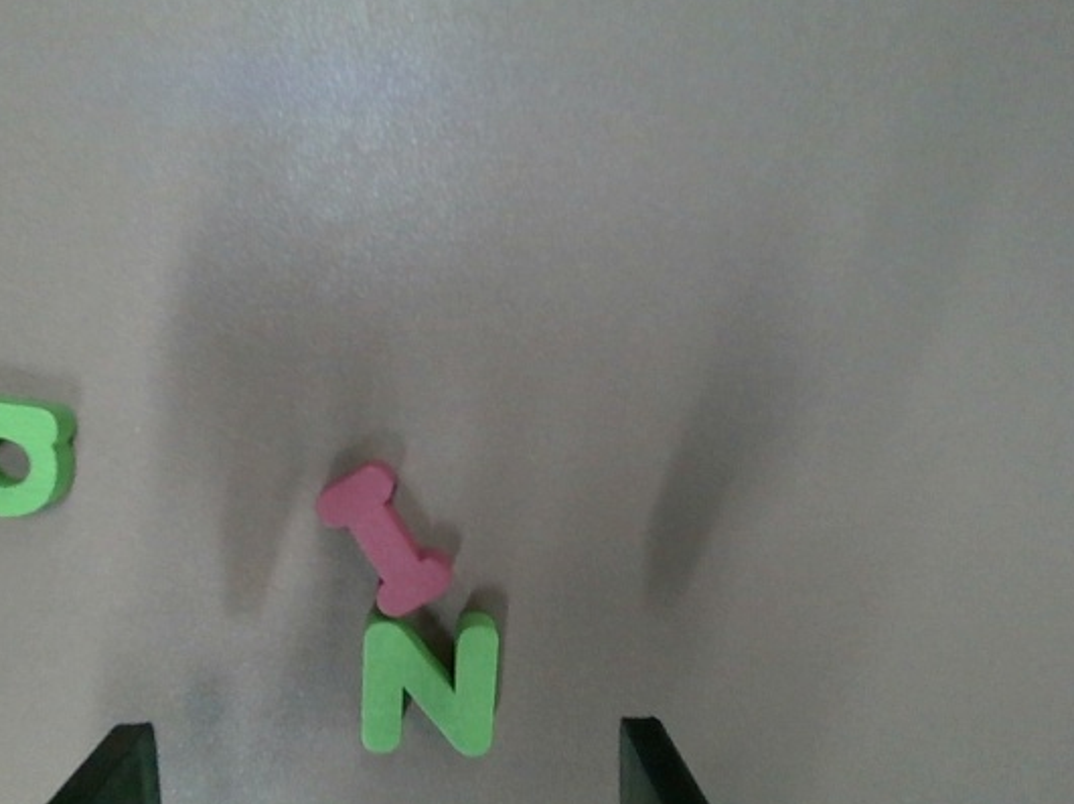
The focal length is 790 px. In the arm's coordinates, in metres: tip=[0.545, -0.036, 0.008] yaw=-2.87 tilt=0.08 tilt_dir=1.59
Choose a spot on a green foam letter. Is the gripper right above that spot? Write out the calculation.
Green foam letter: at (400, 667)
Going straight down, the gripper lands at: (393, 710)
Error right in the image ≈ 0.002 m
Error up in the image ≈ 0.010 m
Image right, in the arm's axes = (cos(yaw), sin(yaw)) = (cos(-2.87), sin(-2.87)) = (-0.963, -0.268)
Image up, in the arm's axes = (-sin(yaw), cos(yaw)) = (0.268, -0.963)
Move = error right × image right + error up × image up = 0.002 × (-0.963, -0.268) + 0.010 × (0.268, -0.963) = (0.001, -0.010) m
New position = tip + move = (0.545, -0.036) + (0.001, -0.010) = (0.546, -0.046) m
Length of the move = √(0.001² + (-0.010)²) = 0.010 m
Lined up (within 0.02 m)? 0.010 < 0.02, so yes
